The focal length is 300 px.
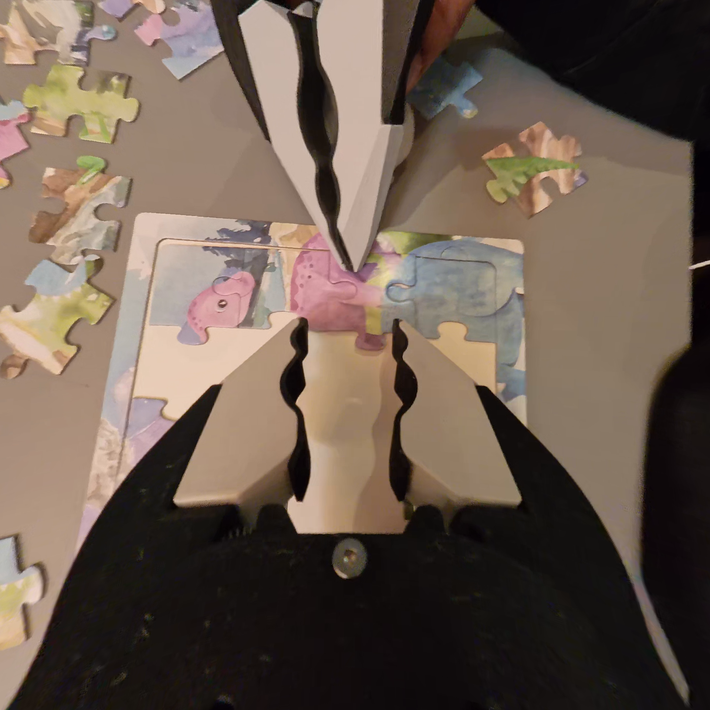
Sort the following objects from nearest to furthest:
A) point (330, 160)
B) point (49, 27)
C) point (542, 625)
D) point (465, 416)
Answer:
1. point (542, 625)
2. point (465, 416)
3. point (330, 160)
4. point (49, 27)

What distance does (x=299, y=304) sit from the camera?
0.16m

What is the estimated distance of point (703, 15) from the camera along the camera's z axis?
5.36 inches

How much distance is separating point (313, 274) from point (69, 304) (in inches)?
5.12

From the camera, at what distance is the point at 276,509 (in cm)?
6.0

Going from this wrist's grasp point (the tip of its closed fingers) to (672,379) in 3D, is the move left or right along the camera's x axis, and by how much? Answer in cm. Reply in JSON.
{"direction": "right", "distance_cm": 16.8}

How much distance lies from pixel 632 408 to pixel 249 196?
23.9 centimetres

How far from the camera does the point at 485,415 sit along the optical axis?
0.08m

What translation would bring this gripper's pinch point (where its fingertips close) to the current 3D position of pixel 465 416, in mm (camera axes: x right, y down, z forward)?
(31, 32, -69)

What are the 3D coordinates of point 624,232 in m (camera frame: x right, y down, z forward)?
(0.156, -0.071, 0.172)

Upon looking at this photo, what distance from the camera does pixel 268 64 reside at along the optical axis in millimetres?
116

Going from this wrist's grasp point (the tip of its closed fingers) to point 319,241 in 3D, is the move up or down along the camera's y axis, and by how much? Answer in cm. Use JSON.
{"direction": "up", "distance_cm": 4.9}

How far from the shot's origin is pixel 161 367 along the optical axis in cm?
15.5

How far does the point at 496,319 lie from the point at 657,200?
0.407 feet

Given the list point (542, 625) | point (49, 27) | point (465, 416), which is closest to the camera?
point (542, 625)

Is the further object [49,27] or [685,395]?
[49,27]

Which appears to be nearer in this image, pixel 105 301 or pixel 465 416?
pixel 465 416

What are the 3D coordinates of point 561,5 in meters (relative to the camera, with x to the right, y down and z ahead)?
(0.104, -0.176, 0.150)

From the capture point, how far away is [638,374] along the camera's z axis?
0.16 m

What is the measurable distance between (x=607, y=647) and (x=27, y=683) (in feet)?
0.27

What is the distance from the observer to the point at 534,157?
177 mm

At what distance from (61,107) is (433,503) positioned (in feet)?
0.92

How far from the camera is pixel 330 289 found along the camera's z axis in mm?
163

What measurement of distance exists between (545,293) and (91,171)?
265 millimetres

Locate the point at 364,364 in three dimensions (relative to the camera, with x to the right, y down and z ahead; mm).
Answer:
(5, 5, 158)

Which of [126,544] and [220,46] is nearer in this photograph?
[126,544]

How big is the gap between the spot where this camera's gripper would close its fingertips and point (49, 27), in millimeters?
263
